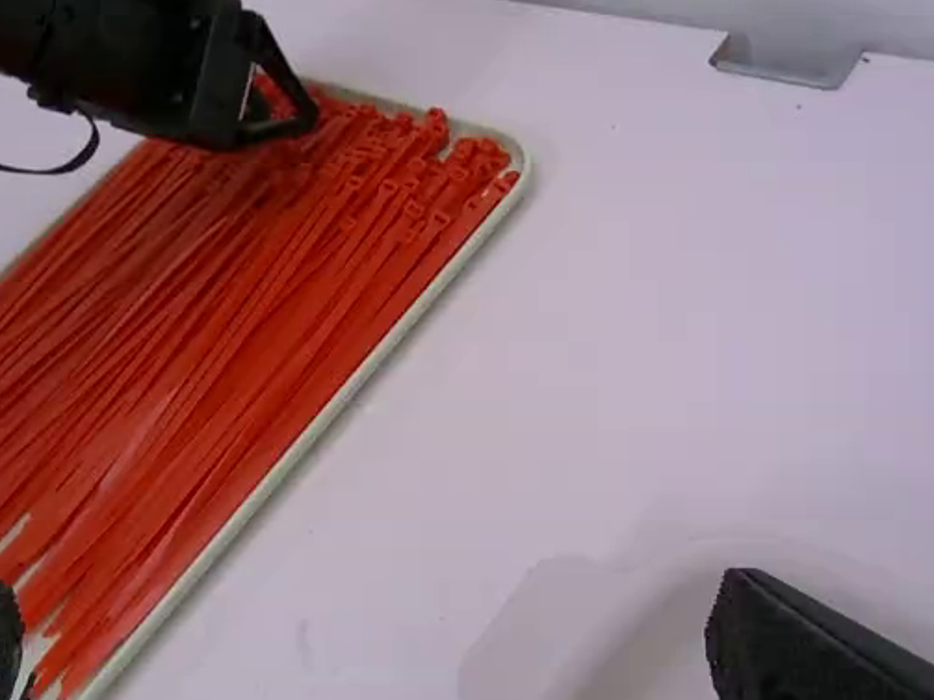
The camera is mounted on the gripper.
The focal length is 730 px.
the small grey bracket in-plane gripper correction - Right: 19.5 cm and up: 4.5 cm.
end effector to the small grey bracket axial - 34.3 cm.
